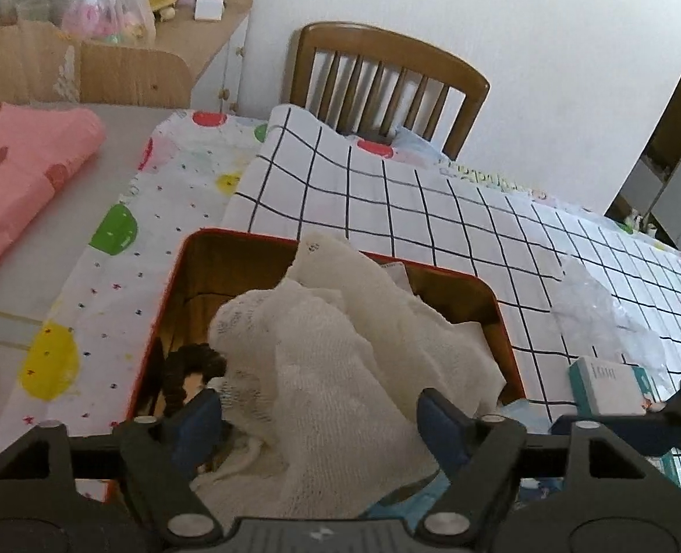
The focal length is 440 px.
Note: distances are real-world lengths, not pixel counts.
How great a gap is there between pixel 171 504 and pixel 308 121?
41.4 centimetres

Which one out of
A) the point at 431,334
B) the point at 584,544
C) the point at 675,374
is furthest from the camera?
the point at 675,374

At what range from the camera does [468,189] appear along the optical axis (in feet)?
1.563

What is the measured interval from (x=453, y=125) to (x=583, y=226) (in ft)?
2.027

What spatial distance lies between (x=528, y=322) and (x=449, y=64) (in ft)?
2.560

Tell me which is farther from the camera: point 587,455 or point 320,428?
point 320,428

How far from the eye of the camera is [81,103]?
429 millimetres

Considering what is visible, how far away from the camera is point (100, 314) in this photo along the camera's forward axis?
247 mm

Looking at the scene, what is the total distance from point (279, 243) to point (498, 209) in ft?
1.023

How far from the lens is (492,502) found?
0.064m

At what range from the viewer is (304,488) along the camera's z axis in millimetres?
127

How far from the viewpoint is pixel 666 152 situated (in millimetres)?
2252

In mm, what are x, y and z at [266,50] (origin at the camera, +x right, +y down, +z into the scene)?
(-181, -575, 989)

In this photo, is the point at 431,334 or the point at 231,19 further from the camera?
the point at 231,19

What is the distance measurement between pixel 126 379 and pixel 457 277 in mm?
205

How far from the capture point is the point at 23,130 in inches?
12.73

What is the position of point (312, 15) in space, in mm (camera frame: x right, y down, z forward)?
(-61, -644, 934)

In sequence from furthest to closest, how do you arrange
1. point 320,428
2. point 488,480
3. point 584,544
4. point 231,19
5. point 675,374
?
point 231,19
point 675,374
point 320,428
point 488,480
point 584,544

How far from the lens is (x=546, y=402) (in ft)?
0.943

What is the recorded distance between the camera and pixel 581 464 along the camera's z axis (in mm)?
69

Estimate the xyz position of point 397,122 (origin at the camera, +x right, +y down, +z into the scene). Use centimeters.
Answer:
(14.8, -39.8, 107.3)

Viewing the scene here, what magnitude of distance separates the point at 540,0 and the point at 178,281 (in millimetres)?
1171

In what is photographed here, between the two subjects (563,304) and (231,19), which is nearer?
(563,304)
